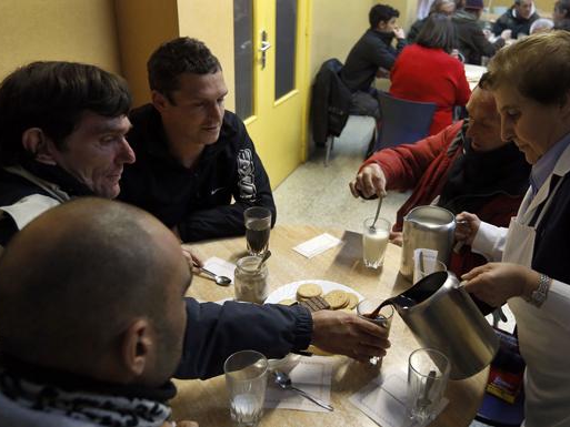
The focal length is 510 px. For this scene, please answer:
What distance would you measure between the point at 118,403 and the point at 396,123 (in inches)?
123

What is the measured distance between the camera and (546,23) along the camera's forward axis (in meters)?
5.30

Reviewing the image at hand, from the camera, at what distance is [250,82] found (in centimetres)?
354

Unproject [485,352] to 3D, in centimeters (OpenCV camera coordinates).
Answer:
(44, 30, 109)

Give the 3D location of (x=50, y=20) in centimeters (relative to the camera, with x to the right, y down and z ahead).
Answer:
(-101, -83, 220)

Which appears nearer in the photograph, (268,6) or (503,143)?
(503,143)

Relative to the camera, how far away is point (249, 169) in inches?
80.1

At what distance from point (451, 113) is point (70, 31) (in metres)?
2.58

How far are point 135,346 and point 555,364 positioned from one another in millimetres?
1123

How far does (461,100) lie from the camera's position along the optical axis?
3.68m

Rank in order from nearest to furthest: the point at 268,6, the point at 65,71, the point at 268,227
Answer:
the point at 65,71, the point at 268,227, the point at 268,6

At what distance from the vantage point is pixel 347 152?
495 centimetres

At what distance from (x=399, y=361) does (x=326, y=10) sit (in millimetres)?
4165

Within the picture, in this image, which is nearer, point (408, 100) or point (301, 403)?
point (301, 403)

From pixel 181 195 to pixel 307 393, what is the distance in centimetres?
110

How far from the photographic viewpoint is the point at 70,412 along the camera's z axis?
2.10 feet

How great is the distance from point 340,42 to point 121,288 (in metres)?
5.12

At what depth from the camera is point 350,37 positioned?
569 centimetres

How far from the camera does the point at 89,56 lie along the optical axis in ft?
8.14

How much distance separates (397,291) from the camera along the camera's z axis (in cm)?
147

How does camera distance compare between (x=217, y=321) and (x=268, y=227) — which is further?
(x=268, y=227)

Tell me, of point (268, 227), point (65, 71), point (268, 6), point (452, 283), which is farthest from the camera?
point (268, 6)

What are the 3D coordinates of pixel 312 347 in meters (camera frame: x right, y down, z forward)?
(0.07, 0.32, 1.19)
